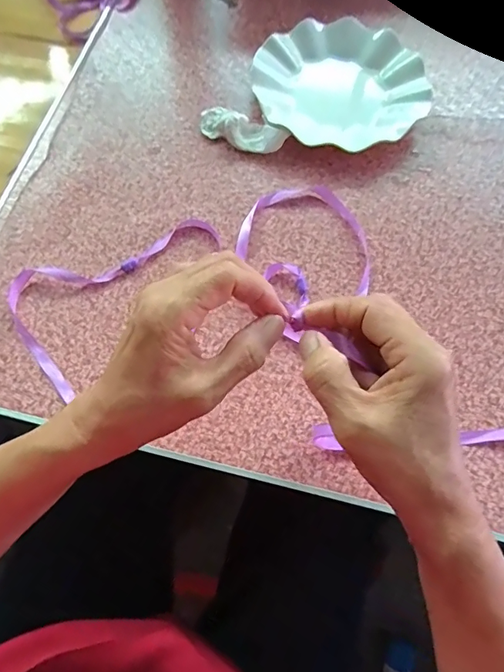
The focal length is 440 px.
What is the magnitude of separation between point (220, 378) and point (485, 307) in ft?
0.931

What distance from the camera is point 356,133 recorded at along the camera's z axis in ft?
1.480

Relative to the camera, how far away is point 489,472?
0.343 meters

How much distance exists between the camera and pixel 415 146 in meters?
0.462

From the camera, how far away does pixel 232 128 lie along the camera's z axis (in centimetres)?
44.3

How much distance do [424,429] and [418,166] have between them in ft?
1.099

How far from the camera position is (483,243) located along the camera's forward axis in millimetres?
420

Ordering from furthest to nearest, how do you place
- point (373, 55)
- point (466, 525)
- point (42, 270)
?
point (373, 55) > point (42, 270) > point (466, 525)

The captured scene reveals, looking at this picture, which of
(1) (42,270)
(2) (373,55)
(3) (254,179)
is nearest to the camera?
(1) (42,270)

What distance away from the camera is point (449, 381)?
21.9 cm

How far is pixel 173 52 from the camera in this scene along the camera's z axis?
507mm

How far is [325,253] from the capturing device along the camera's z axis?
0.415m

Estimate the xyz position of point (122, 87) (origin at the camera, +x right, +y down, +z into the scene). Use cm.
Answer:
(-14.2, -27.3, 48.2)

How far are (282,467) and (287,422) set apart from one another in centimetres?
3.5

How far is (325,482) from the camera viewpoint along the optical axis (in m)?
0.339

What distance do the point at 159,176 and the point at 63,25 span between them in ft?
0.946

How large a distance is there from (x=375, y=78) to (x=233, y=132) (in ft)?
0.574

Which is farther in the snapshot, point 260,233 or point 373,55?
point 373,55

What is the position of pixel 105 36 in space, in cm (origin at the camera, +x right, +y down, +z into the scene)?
(-17.0, -34.9, 51.0)

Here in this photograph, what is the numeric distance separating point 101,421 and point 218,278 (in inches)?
3.96

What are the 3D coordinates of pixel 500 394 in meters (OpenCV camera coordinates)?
(0.209, 0.049, 0.368)

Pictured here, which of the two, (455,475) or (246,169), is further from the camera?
(246,169)
